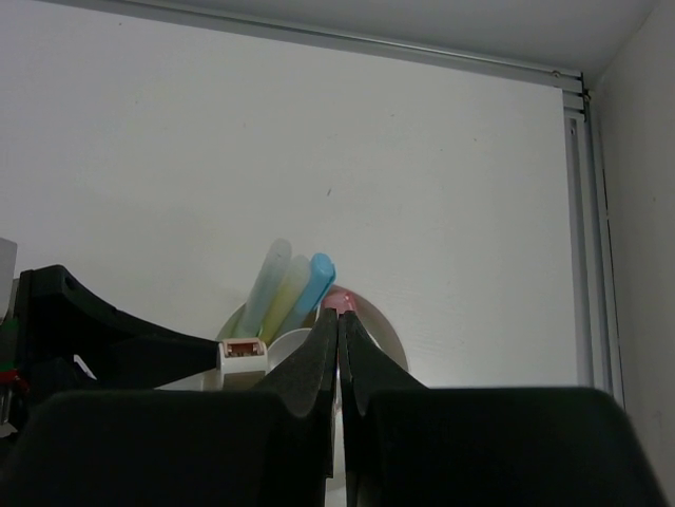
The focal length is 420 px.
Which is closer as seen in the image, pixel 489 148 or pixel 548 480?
pixel 548 480

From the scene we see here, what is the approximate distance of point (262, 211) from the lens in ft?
1.464

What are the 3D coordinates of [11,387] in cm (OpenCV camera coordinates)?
(-13.2, 5.1, 16.2)

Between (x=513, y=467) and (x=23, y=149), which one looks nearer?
(x=513, y=467)

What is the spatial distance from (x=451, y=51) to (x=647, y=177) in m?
0.301

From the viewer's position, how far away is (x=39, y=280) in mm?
199

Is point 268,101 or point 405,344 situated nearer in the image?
point 405,344

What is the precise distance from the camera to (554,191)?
1.569 feet

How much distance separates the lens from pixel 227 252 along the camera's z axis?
1.397 ft

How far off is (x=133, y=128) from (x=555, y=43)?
559 mm

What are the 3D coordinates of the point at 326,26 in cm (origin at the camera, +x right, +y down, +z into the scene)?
(-2.7, -33.1, 58.9)

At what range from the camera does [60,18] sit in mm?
543

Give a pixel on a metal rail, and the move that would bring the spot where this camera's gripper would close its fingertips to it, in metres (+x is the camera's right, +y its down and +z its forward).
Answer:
[587, 211], offset (0.290, -0.077, 0.338)

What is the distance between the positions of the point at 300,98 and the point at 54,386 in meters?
0.427

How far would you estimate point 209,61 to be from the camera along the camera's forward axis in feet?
1.728

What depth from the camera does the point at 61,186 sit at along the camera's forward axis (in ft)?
1.462

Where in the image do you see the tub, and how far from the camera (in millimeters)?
(387, 331), 313 millimeters

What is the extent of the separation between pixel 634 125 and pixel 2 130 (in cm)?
73.9

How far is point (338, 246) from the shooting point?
435 mm
